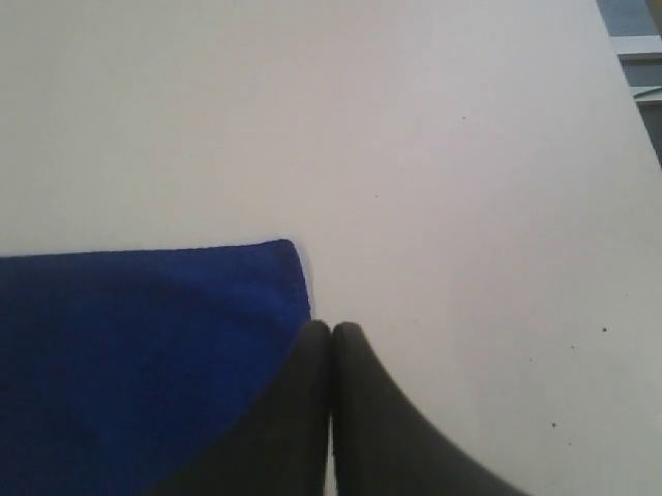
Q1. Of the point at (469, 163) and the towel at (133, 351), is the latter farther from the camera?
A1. no

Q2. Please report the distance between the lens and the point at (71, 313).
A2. It's about 238 mm away.

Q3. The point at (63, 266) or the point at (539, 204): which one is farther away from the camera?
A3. I'd go with the point at (539, 204).

